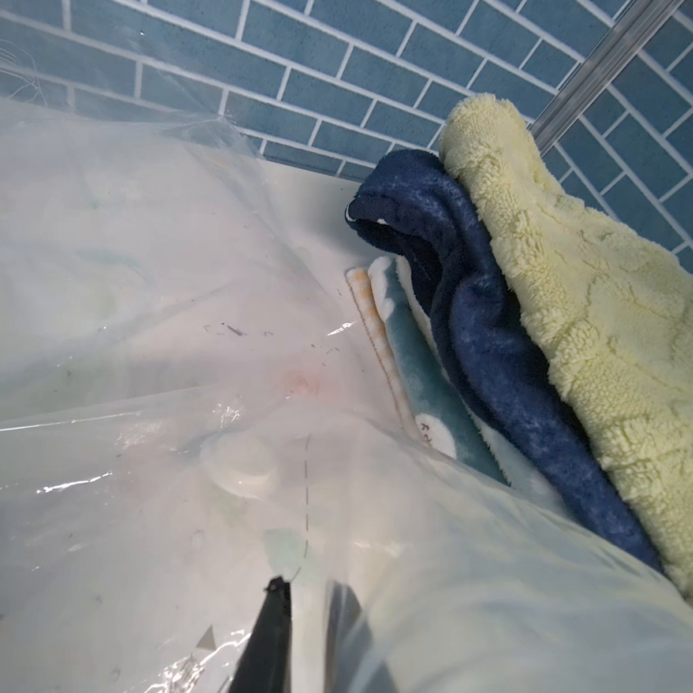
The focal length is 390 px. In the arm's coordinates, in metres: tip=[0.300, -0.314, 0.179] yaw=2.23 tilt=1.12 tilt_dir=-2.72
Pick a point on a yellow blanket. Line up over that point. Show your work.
Yellow blanket: at (666, 390)
Spot straight below the gripper: (183, 621)
Error right in the image ≈ 0.213 m
Error up in the image ≈ 0.097 m
Image right, in the arm's axes = (cos(yaw), sin(yaw)) = (cos(2.23), sin(2.23)) = (-0.612, 0.790)
Image up, in the arm's axes = (-sin(yaw), cos(yaw)) = (-0.790, -0.612)
Move = error right × image right + error up × image up = 0.213 × (-0.612, 0.790) + 0.097 × (-0.790, -0.612) = (-0.207, 0.109) m
Goal = tip + move = (0.300, -0.314) + (-0.207, 0.109) = (0.093, -0.205) m
Distance to move = √((-0.207)² + 0.109²) = 0.234 m
Already lined up (within 0.02 m)? 0.234 ≥ 0.02, so no
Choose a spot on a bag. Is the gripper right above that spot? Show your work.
Bag: at (66, 360)
Spot straight below the gripper: (183, 621)
Error right in the image ≈ -0.102 m
Error up in the image ≈ 0.140 m
Image right, in the arm's axes = (cos(yaw), sin(yaw)) = (cos(2.23), sin(2.23)) = (-0.612, 0.790)
Image up, in the arm's axes = (-sin(yaw), cos(yaw)) = (-0.790, -0.612)
Move = error right × image right + error up × image up = -0.102 × (-0.612, 0.790) + 0.140 × (-0.790, -0.612) = (-0.048, -0.166) m
Goal = tip + move = (0.300, -0.314) + (-0.048, -0.166) = (0.252, -0.480) m
Distance to move = √((-0.048)² + (-0.166)²) = 0.173 m
Lined up (within 0.02 m)? 0.173 ≥ 0.02, so no
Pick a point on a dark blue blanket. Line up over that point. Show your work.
Dark blue blanket: at (474, 301)
Spot straight below the gripper: (183, 621)
Error right in the image ≈ 0.147 m
Error up in the image ≈ 0.176 m
Image right, in the arm's axes = (cos(yaw), sin(yaw)) = (cos(2.23), sin(2.23)) = (-0.612, 0.790)
Image up, in the arm's axes = (-sin(yaw), cos(yaw)) = (-0.790, -0.612)
Move = error right × image right + error up × image up = 0.147 × (-0.612, 0.790) + 0.176 × (-0.790, -0.612) = (-0.229, 0.008) m
Goal = tip + move = (0.300, -0.314) + (-0.229, 0.008) = (0.071, -0.306) m
Distance to move = √((-0.229)² + 0.008²) = 0.229 m
Already lined up (within 0.02 m)? 0.229 ≥ 0.02, so no
